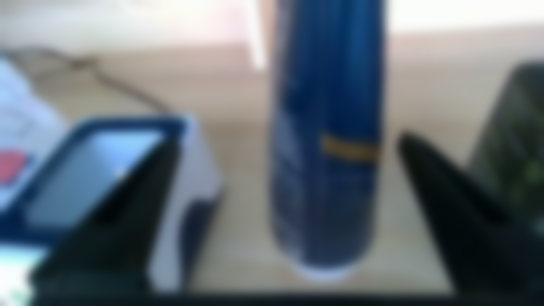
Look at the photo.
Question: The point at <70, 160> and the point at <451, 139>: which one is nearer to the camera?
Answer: The point at <70, 160>

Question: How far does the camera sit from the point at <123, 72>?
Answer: 412 mm

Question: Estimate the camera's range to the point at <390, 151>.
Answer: 221 mm

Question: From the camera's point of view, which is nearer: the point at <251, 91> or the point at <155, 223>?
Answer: The point at <155, 223>

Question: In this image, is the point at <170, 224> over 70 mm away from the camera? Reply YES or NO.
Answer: YES

